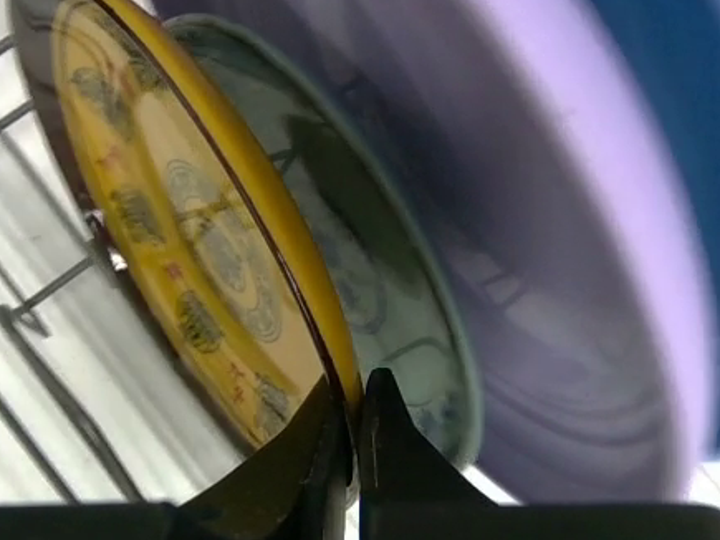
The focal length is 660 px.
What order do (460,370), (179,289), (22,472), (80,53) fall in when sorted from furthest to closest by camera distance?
(22,472)
(179,289)
(80,53)
(460,370)

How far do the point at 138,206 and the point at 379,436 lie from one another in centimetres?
12.9

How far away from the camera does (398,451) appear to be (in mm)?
94

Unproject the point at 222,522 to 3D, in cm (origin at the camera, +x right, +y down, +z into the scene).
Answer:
(-1.4, 2.6, 6.8)

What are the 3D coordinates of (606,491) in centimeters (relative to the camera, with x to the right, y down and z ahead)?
(5.3, 4.7, 13.6)

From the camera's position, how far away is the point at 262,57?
0.150m

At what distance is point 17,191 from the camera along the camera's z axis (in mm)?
272

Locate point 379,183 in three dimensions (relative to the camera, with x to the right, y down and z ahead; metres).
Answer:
(0.004, -0.018, 0.139)

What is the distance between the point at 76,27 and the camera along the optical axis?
157 mm

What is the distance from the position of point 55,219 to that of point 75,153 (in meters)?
0.073

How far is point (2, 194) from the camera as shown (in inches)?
10.67

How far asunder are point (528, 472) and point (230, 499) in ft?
0.352

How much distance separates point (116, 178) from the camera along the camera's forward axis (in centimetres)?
19.8

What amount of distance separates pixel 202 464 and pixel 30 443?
69 mm

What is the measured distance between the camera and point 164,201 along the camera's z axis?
0.185 m

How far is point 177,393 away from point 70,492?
5.8 centimetres

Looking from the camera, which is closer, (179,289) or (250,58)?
(250,58)

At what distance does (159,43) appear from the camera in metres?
0.125

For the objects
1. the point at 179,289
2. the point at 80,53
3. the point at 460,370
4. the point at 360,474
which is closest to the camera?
the point at 360,474

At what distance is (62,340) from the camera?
0.266 m

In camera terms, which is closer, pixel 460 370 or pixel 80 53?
pixel 460 370

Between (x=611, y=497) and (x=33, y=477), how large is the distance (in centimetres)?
22.5
